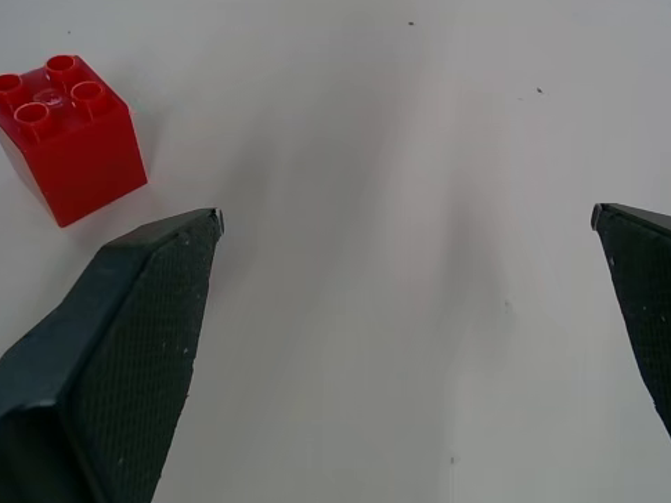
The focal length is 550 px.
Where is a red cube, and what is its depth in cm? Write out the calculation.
Location: (64, 129)
Edges: (34, 71), (107, 203)
Apparent size = √((107 - 34)² + (203 - 71)²) = 151 px
Physical size ≈ 4.5 cm
Depth = focal length · physical size / apparent size = 550 · 4.5 / 151 = 16.4 cm
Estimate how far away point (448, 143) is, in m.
0.218
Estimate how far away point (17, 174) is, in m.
0.183
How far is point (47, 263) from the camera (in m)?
0.164
